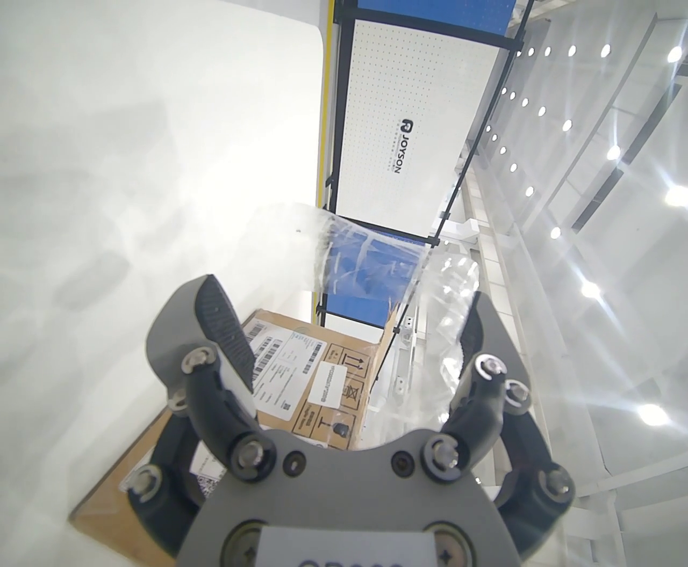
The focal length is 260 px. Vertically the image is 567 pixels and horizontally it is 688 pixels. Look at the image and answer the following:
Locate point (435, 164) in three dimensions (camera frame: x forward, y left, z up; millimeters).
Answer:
(2009, -661, 940)

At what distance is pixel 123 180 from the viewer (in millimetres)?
126

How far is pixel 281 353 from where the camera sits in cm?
27.1

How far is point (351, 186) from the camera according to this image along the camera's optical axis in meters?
2.306

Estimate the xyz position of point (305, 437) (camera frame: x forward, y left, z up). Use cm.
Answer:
(20.6, 3.8, -12.6)

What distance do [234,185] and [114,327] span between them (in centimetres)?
13.6

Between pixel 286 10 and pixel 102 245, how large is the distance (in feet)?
5.161

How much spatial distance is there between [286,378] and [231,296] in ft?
0.330

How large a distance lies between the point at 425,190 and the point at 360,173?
57.3 centimetres

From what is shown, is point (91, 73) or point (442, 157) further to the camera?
point (442, 157)

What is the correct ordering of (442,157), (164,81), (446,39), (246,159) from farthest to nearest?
(442,157) → (446,39) → (246,159) → (164,81)

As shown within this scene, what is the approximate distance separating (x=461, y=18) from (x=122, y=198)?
2158 mm

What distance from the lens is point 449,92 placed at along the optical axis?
168.5cm

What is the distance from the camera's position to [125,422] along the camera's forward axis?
167 mm

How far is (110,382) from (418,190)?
2.311 m

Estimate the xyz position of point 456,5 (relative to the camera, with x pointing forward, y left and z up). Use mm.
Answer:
(1384, -620, 1648)

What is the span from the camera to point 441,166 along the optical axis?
200.9 cm

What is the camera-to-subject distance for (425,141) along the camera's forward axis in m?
1.921

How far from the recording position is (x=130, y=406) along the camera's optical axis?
169 mm

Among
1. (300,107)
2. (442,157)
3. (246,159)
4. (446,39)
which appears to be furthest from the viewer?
(442,157)

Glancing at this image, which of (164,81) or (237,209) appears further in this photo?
(237,209)

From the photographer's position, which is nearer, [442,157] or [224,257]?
[224,257]

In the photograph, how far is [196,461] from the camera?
17.8 centimetres
